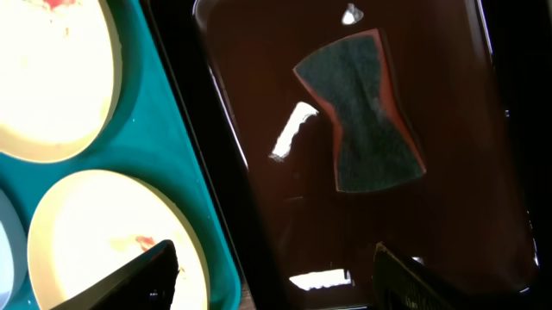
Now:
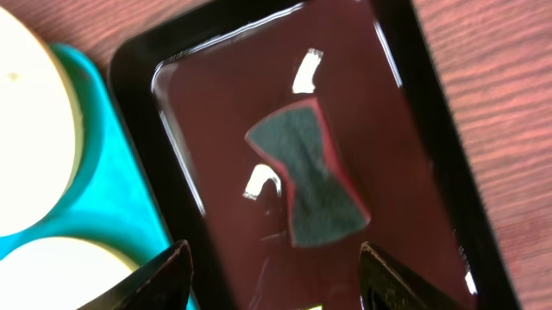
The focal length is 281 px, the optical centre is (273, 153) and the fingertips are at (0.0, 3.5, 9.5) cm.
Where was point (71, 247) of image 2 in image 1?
[113, 181]
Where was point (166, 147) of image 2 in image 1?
[207, 83]
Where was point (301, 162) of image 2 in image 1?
[355, 100]
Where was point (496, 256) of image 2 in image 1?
out of view
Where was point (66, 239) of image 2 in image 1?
[109, 173]
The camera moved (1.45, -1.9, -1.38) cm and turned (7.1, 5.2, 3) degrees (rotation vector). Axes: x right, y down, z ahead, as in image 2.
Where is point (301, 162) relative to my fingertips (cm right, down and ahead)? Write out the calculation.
In image 1: (355, 100)
Lens distortion: small
Corrected for the turn = (355, 100) rotated by (-7.1, -5.2, -3) degrees = (325, 133)
Shift in y = 133 - 162 = -29 px
Pixels from centre = 133 - 153 = -20 px
Depth = (focal length * move down - pixels from centre * move ahead) / shift = (281 * (-1.9) - (-20) * (-1.38)) / (-29) = (-533.9 - 27.6) / (-29) = -561.5 / (-29) = 19.4 cm
Right of the camera = (x - centre x) * depth / focal length = (301 - 273) * 19.4 / 281 = 1.9 cm
Down from the camera = (y - centre y) * depth / focal length = (162 - 153) * 19.4 / 281 = 0.6 cm
From the fingertips = (right, down, depth) - fingertips = (1.9, 0.6, 19.4) - (0.0, 3.5, 9.5) = (1.9, -2.9, 9.9) cm
Is that point where the fingertips would close? no
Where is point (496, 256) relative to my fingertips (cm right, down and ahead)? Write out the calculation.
In image 1: out of view, so can't triangulate
Depth by eye ~ 16.3 cm
Right of the camera ~ 13.1 cm
Down from the camera ~ 6.0 cm
From the fingertips = (right, down, depth) - fingertips = (13.1, 6.0, 16.3) - (0.0, 3.5, 9.5) = (13.1, 2.5, 6.8) cm
Is that point where the fingertips would close? no
